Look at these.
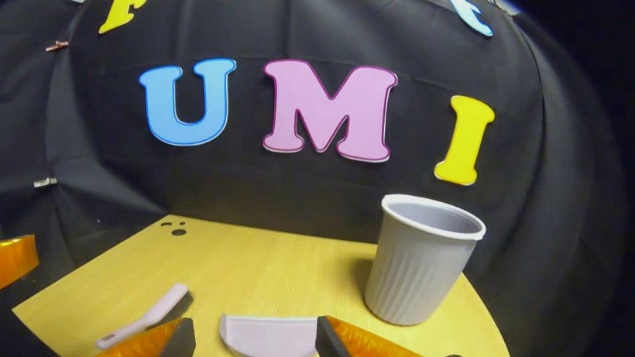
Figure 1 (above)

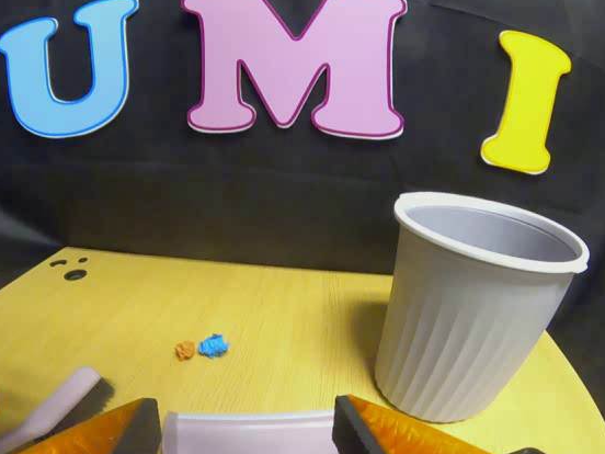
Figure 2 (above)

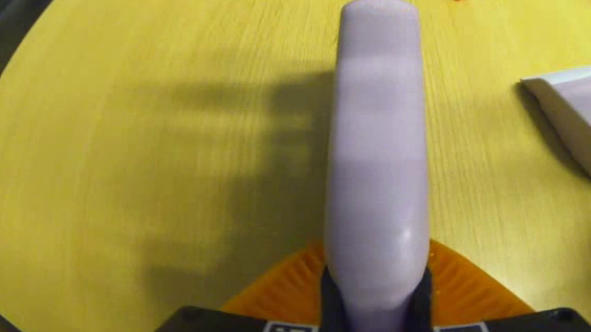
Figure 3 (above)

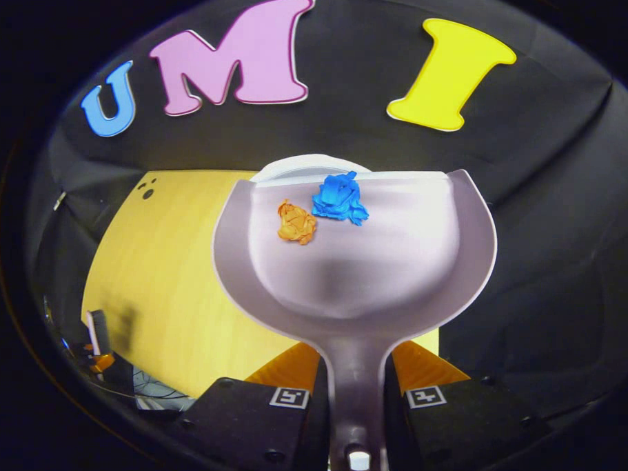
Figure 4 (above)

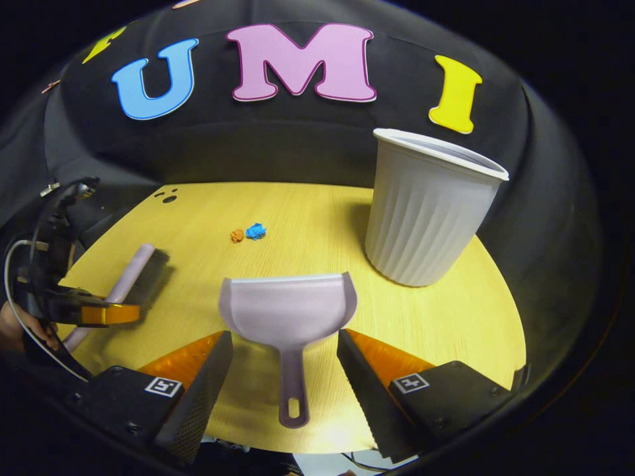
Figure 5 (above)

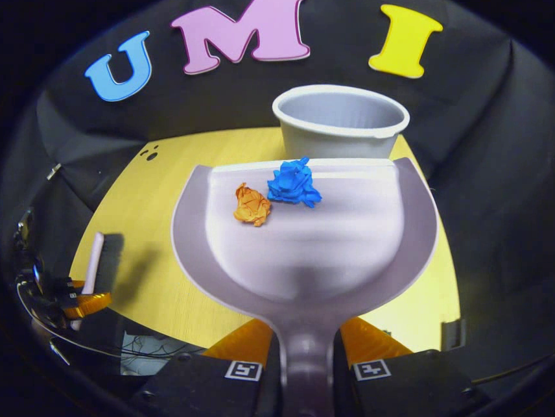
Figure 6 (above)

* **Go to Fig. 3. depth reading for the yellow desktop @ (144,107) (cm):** 23.0
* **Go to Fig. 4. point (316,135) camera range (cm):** 44.3
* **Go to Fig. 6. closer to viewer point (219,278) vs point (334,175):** point (219,278)
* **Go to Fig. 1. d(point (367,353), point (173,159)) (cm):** 73.3
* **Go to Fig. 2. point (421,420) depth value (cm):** 35.6
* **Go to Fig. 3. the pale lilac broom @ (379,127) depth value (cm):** 11.1
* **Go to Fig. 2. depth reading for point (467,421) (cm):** 35.3
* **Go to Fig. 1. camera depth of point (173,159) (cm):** 64.3
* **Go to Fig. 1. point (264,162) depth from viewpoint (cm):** 64.0
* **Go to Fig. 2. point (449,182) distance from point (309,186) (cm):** 29.2
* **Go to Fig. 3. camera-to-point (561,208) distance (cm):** 17.2
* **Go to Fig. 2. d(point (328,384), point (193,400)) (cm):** 18.0
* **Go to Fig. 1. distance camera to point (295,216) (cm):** 69.6
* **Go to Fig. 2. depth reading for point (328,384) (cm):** 42.9
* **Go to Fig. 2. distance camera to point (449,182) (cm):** 67.7
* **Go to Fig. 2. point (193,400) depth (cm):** 37.5
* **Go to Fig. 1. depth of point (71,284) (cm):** 27.6
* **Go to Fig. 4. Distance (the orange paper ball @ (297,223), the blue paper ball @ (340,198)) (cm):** 4.1
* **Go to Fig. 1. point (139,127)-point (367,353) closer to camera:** point (367,353)
